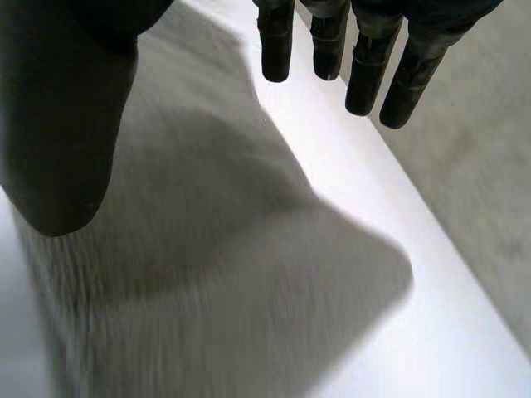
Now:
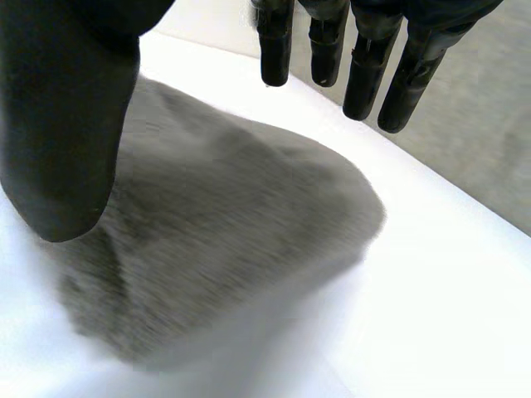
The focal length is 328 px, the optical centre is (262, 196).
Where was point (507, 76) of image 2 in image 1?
[487, 71]
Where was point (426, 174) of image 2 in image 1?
[377, 145]
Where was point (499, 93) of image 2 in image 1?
[474, 86]
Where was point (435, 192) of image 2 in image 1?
[377, 165]
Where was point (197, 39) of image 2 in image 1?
out of view
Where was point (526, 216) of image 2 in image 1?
[448, 212]
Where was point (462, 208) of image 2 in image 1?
[396, 187]
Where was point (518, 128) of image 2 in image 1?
[476, 127]
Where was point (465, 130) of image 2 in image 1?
[429, 113]
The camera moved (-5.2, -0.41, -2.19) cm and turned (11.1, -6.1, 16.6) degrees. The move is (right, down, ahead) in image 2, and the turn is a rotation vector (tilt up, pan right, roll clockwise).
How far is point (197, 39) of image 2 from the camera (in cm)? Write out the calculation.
In image 1: out of view, so can't triangulate
Depth by eye ~ 75.9 cm
